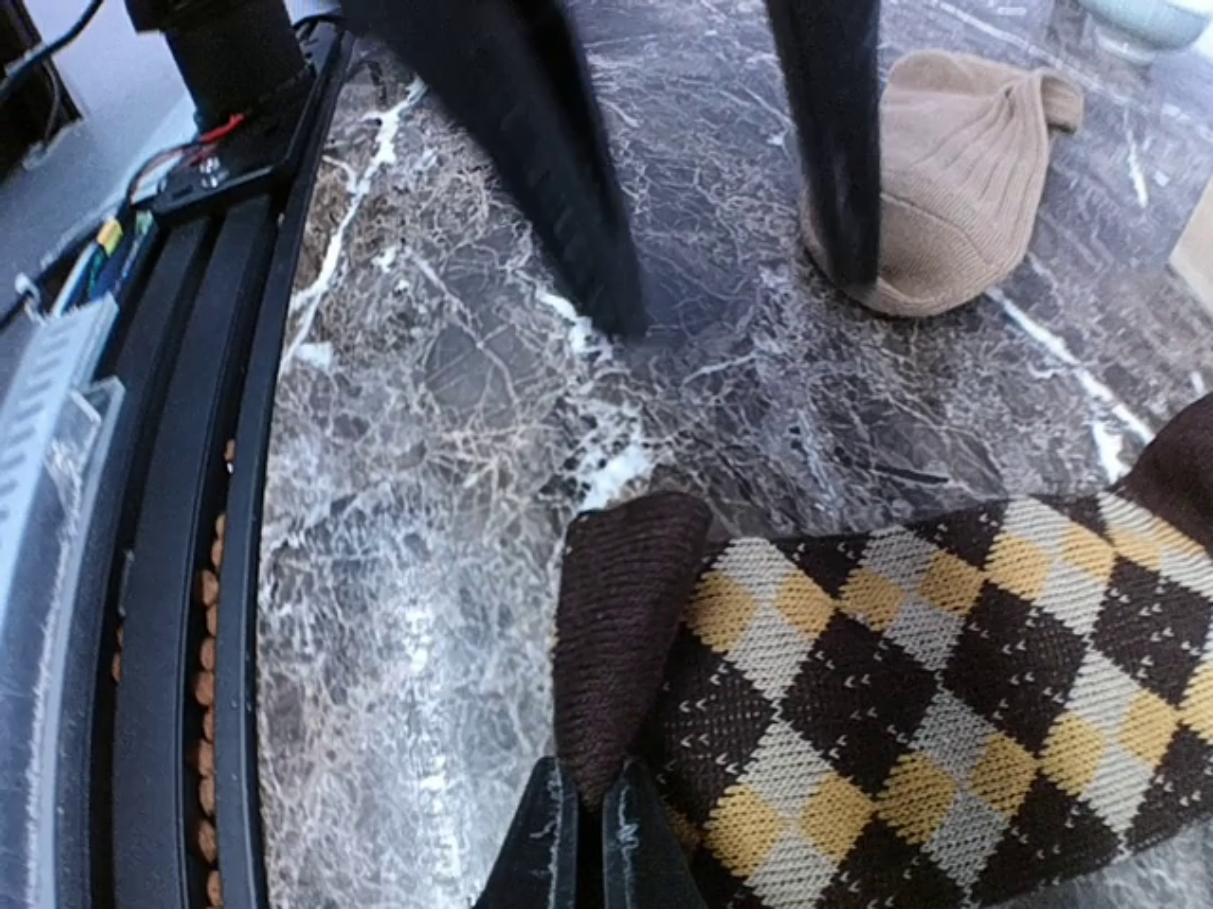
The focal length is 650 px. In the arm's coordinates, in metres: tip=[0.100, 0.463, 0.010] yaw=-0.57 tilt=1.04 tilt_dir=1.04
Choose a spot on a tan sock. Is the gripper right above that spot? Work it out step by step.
Tan sock: at (967, 122)
Spot straight below the gripper: (591, 785)
Gap right in the picture ~ 0.128 m
Gap up in the picture ~ 0.177 m
Picture right, in the arm's axes = (cos(yaw), sin(yaw)) = (cos(-0.57), sin(-0.57)) = (0.842, -0.540)
Picture up, in the arm's axes = (-sin(yaw), cos(yaw)) = (0.540, 0.842)
Move = gap right * picture right + gap up * picture up = 0.128 * (0.842, -0.540) + 0.177 * (0.540, 0.842) = (0.203, 0.080) m
Goal = tip + move = (0.100, 0.463) + (0.203, 0.080) = (0.303, 0.543) m
Distance to move = sqrt(0.203**2 + 0.080**2) = 0.218 m
Lined up (within 0.02 m)? 0.218 >= 0.02, so no
